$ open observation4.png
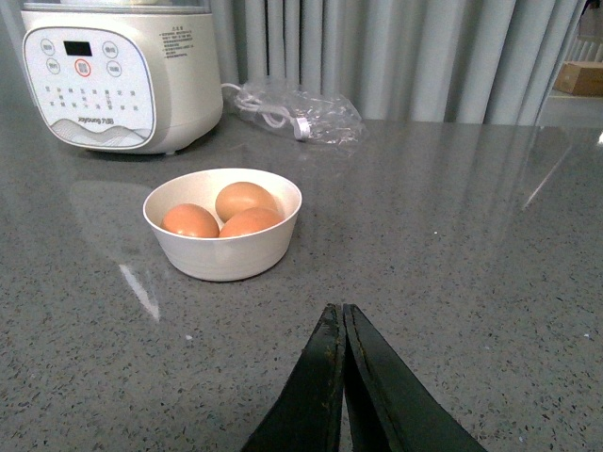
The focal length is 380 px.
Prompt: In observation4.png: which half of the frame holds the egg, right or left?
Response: left

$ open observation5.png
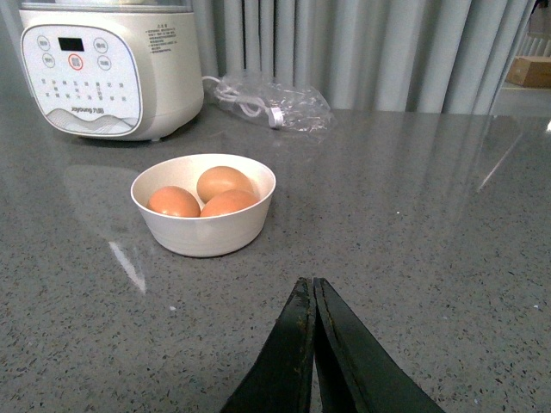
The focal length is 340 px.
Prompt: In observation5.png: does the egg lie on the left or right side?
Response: left

